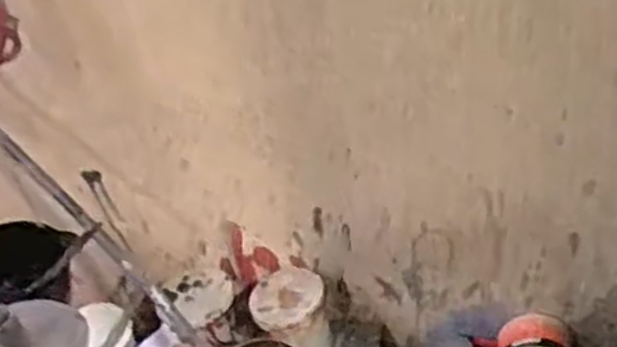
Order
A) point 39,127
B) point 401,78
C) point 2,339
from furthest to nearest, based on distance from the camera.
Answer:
point 39,127 > point 401,78 > point 2,339

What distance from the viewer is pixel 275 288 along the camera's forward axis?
1068 millimetres

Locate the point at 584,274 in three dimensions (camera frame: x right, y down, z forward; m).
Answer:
(0.346, 0.125, 1.023)

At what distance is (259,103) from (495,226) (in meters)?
0.31

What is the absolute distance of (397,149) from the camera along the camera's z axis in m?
0.95

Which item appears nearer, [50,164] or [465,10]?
[465,10]

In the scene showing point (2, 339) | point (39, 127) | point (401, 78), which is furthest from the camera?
point (39, 127)

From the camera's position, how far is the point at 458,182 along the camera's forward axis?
0.96 meters

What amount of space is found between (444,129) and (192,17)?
0.28 meters

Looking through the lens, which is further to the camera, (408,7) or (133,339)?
(133,339)

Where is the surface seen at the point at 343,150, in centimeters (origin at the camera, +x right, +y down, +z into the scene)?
(4.1, -2.5, 96.7)

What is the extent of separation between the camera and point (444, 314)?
3.651 feet

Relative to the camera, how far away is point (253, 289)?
1.12 meters

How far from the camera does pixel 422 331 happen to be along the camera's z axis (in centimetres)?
114.1

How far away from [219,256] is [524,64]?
477 millimetres

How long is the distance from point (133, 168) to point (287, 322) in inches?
10.29

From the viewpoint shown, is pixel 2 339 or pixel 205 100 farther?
pixel 205 100

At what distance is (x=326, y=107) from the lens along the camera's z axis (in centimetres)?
93.2

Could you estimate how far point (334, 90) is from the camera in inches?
36.15

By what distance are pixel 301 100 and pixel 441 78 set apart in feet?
0.50

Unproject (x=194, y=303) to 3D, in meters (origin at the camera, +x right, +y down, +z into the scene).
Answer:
(-0.138, 0.163, 1.087)

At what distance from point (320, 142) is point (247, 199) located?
137 millimetres

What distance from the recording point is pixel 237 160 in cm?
101.0
